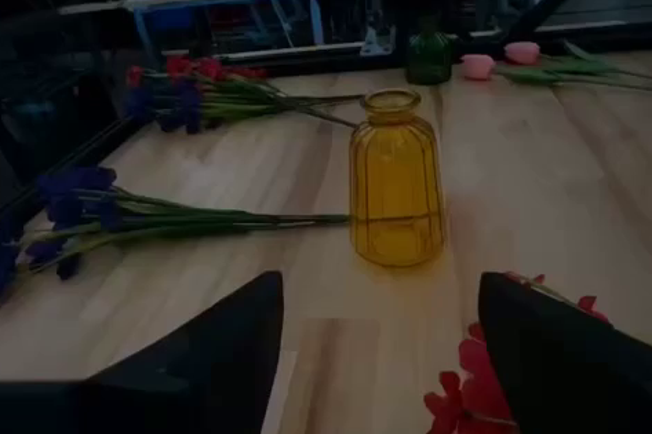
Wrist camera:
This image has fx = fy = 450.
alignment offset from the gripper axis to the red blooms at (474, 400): right: 0.052 meters and down: 0.102 meters
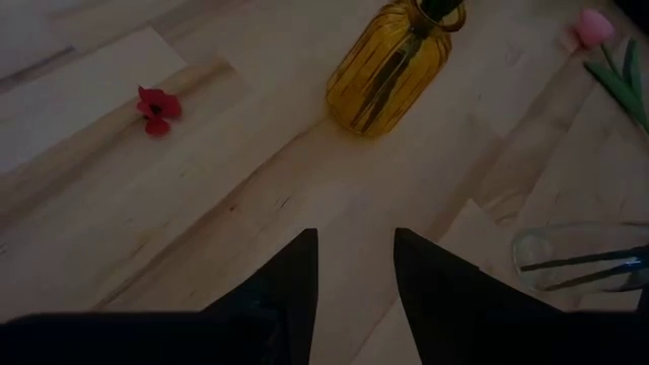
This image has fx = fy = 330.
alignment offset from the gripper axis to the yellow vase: right: 0.031 meters and up: 0.055 meters
